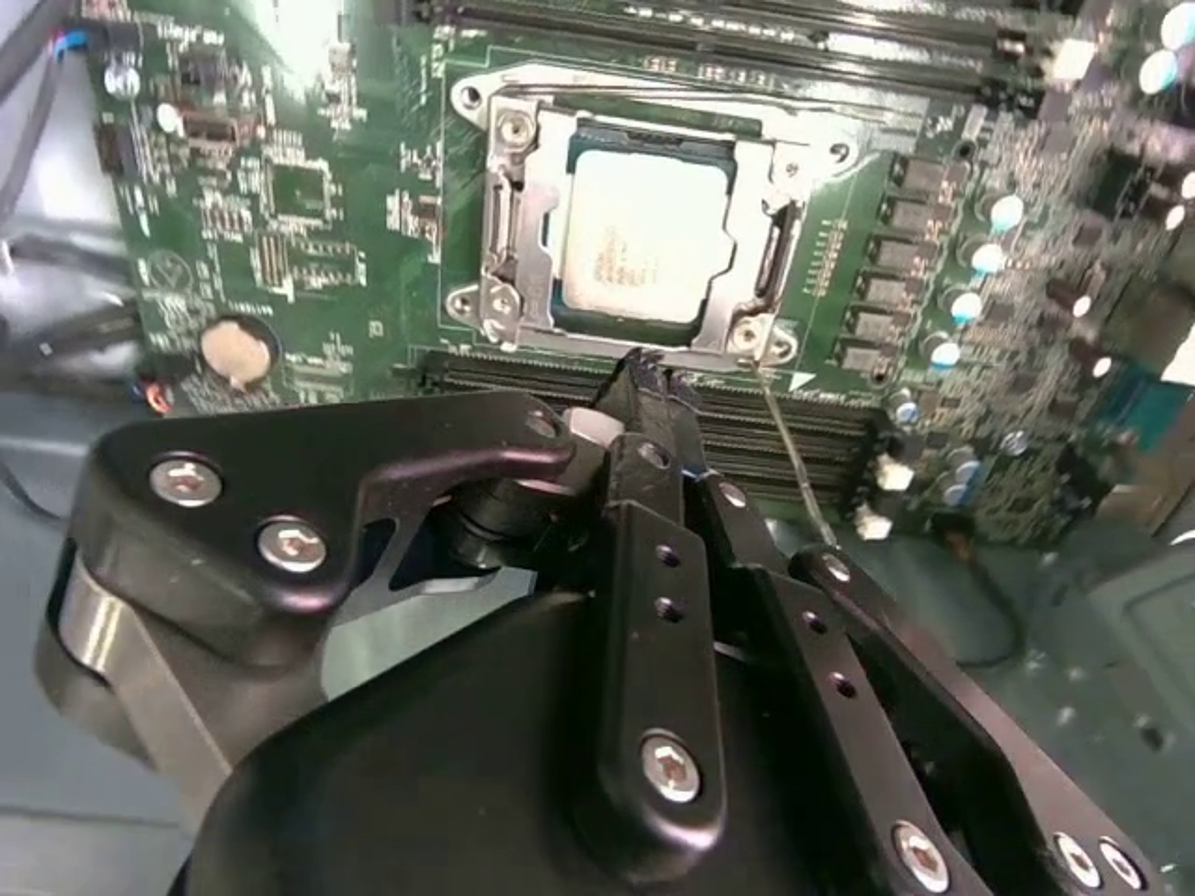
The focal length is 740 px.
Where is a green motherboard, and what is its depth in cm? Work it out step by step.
Location: (893, 206)
Edges: (135, 271), (1173, 271)
Apparent size = 1173 - 135 = 1038 px
Real size ~ 29.0 cm
Distance from the camera = focal length * real size / apparent size = 740 * 29.0 / 1038 = 20.7 cm
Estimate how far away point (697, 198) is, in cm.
18.8
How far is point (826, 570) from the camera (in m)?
0.115
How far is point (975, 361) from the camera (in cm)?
21.9
